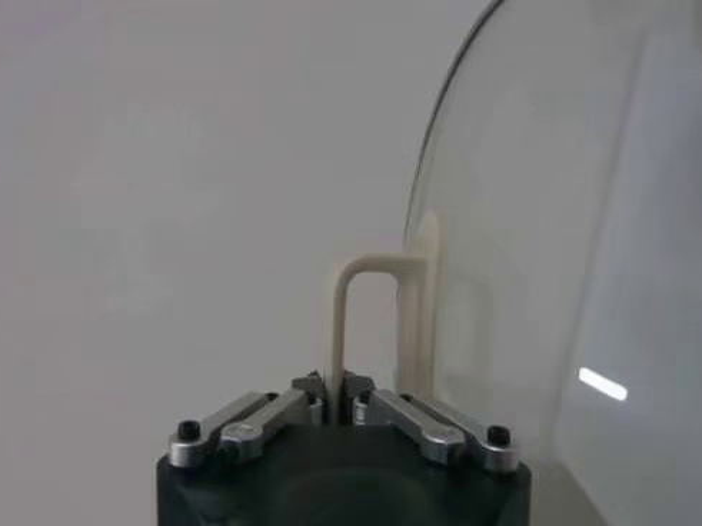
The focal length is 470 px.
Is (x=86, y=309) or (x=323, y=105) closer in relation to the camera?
(x=323, y=105)

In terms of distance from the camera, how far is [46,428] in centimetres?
65.2

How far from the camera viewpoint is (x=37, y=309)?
0.648 meters

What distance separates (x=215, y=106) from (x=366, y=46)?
205 mm

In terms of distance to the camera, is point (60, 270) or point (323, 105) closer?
point (323, 105)

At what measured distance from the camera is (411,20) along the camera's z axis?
570 mm

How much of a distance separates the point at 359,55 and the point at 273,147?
0.153 meters

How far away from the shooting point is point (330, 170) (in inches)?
23.28

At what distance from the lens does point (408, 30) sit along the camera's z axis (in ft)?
1.873

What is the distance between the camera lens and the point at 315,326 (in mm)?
625

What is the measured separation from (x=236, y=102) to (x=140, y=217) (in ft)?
0.663

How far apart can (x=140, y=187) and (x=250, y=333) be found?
24.8 cm

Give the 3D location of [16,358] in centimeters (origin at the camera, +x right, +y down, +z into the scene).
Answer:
(-49.9, 14.2, 65.7)

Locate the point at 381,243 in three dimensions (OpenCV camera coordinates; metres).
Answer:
(0.037, -0.024, 0.608)

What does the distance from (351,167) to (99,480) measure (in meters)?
0.576

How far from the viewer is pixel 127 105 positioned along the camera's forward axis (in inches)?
24.17

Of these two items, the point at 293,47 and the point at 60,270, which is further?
the point at 60,270

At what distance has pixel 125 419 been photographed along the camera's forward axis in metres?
0.641

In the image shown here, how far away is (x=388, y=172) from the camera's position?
0.590 metres

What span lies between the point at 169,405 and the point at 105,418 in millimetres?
101

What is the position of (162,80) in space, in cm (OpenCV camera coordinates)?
(-25.0, -24.1, 60.6)
